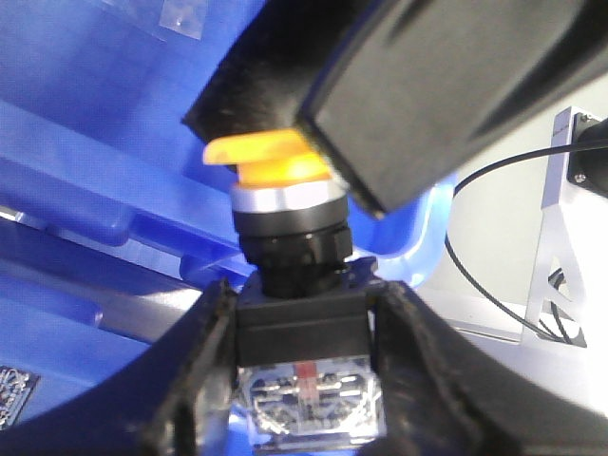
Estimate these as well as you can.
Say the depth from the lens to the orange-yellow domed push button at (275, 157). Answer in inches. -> Close to 4.1in.
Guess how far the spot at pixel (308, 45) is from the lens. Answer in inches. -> Maybe 4.4in.
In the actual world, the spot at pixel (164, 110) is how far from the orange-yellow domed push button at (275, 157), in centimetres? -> About 26.9cm apart.
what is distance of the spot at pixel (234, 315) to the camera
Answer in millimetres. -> Estimated at 103mm.
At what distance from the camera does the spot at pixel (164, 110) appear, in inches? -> The depth is 13.7in.
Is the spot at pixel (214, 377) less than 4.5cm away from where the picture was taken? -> no
